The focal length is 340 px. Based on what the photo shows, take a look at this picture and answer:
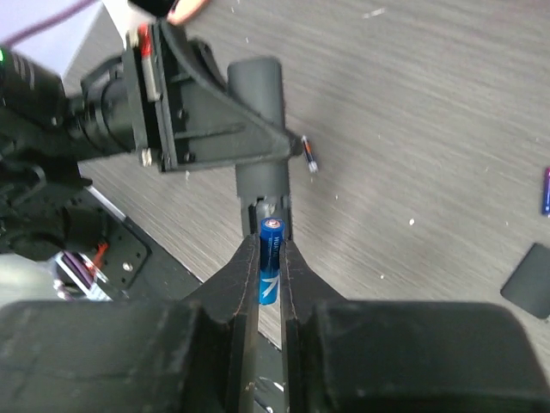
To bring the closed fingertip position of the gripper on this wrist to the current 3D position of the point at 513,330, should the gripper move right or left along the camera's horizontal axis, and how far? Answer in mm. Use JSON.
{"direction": "right", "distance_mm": 26}

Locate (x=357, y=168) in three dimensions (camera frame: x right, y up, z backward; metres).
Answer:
(0.086, 0.041, -0.361)

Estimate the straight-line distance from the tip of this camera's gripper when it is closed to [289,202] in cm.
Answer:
9.2

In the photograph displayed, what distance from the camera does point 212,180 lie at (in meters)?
0.423

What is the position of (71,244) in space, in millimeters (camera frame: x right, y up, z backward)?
(-254, -48, -415)

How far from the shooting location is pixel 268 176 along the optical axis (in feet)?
0.759

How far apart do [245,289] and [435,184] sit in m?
0.296

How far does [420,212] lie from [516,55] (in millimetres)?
175

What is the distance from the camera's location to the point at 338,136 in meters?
0.372

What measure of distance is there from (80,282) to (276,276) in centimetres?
44.2

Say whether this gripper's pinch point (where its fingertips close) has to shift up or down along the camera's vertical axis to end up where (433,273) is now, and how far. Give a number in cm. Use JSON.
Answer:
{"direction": "down", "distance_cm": 4.6}

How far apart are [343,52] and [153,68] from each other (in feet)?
0.797

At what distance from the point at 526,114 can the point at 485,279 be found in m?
0.158

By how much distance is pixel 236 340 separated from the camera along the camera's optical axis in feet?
0.208

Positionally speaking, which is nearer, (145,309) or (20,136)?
(145,309)

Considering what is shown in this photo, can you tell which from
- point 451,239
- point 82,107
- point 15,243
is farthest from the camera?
point 15,243

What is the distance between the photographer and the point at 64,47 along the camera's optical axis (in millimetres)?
562

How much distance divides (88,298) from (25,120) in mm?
319

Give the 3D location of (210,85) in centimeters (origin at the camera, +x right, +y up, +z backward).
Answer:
(-4.3, 7.9, -21.9)

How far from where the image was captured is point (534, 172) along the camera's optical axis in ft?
0.993

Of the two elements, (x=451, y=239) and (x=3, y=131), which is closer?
(x=3, y=131)

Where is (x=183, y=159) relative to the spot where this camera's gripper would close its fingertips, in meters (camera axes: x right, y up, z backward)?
(-0.061, 0.050, -0.081)

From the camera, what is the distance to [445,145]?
332 mm

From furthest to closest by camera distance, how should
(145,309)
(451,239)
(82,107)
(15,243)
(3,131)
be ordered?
(15,243) > (451,239) > (82,107) > (3,131) > (145,309)

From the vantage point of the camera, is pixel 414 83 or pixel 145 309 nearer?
pixel 145 309

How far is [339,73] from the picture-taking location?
382 millimetres

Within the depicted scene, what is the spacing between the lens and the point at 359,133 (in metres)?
0.365
